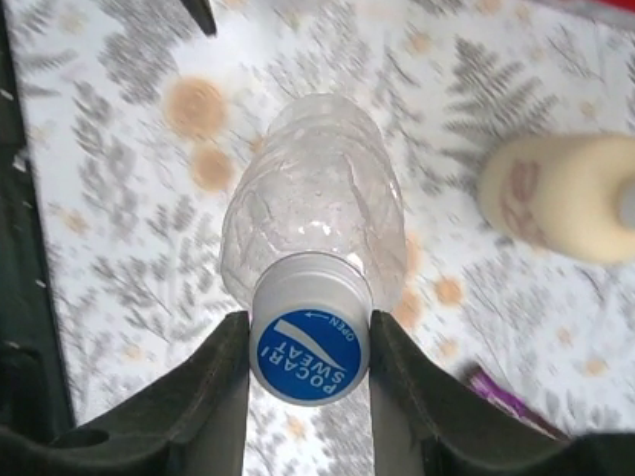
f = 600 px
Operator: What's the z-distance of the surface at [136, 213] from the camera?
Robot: 40.9 cm
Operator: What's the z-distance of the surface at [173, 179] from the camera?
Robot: 41.0 cm
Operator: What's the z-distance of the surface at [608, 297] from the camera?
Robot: 48.1 cm
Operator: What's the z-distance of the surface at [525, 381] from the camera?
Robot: 48.0 cm
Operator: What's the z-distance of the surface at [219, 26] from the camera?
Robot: 39.9 cm
